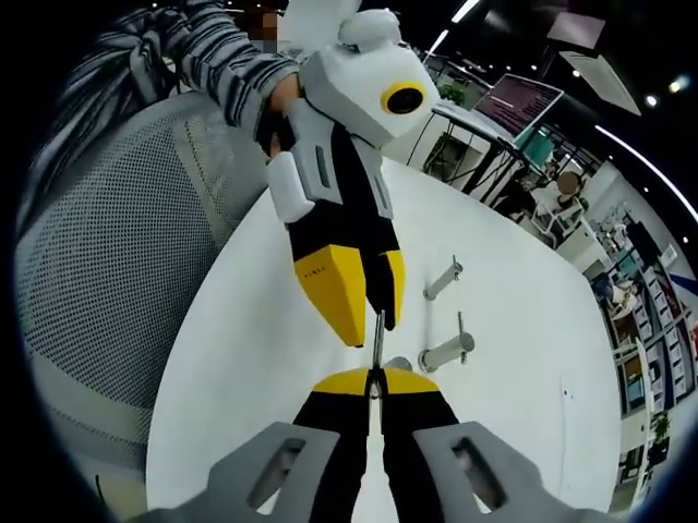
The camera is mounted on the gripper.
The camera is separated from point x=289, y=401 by 16cm.
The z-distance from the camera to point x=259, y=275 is 23cm.
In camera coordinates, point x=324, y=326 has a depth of 22cm.
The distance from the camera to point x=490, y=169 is 166cm.
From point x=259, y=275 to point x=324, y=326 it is 9cm.
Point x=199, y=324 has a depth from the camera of 17cm.
